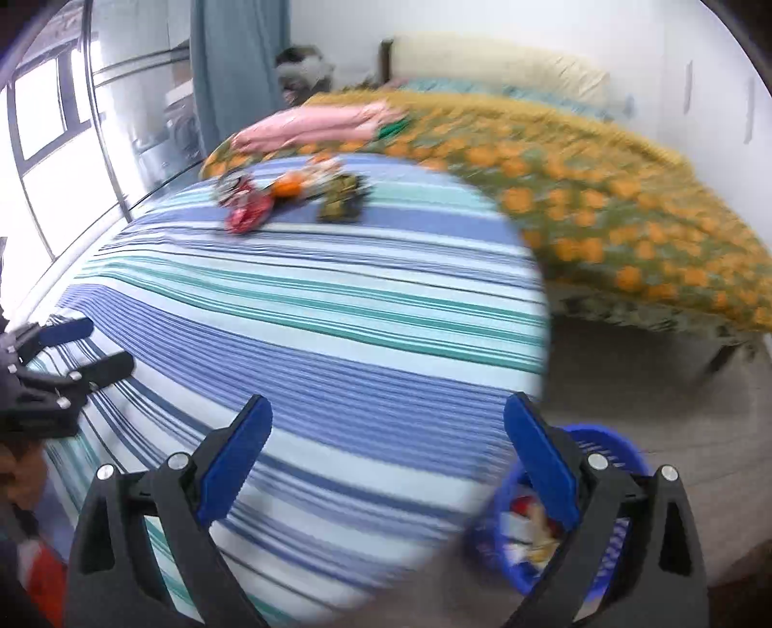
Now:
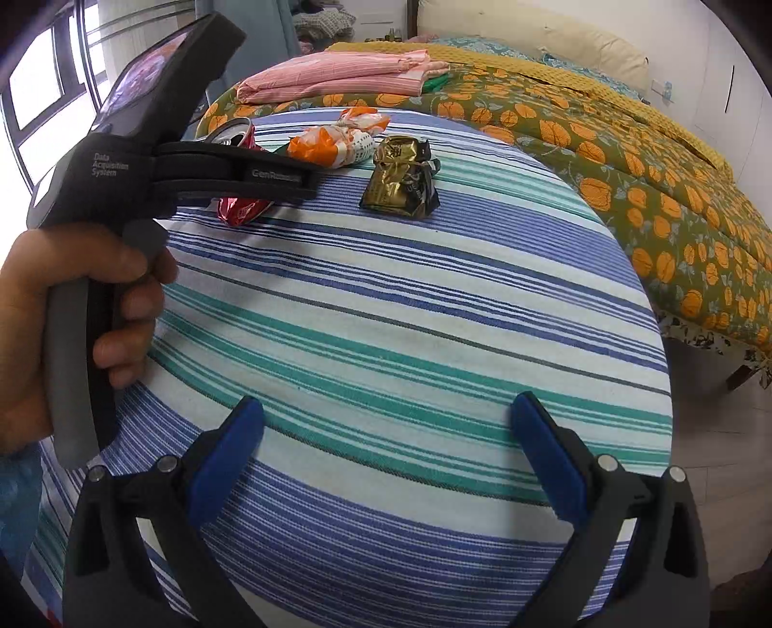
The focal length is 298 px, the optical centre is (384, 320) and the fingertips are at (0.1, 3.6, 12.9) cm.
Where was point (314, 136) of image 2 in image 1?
[289, 178]
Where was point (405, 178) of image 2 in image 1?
[343, 200]
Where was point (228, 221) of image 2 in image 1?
[235, 229]
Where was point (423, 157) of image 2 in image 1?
[359, 185]
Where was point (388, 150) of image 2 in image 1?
[335, 183]
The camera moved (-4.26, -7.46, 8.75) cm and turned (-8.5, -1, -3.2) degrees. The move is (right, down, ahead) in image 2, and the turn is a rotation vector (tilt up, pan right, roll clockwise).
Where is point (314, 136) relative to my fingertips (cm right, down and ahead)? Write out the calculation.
Same point in image 1: (289, 178)
Lens distortion: too large to triangulate
Estimated depth ≈ 18.9 cm
Right of the camera ≈ -5.3 cm
Down from the camera ≈ -13.8 cm
Offset = (right, down, depth) - fingertips = (-5.3, -13.8, 18.9) - (0.1, 3.6, 12.9) = (-5.4, -17.4, 6.0) cm
Between the fingers? no
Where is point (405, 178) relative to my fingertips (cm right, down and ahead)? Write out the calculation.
Same point in image 1: (343, 200)
Lens distortion: too large to triangulate
Estimated depth ≈ 17.6 cm
Right of the camera ≈ 1.3 cm
Down from the camera ≈ -9.1 cm
Offset = (right, down, depth) - fingertips = (1.3, -9.1, 17.6) - (0.1, 3.6, 12.9) = (1.2, -12.7, 4.7) cm
Between the fingers? no
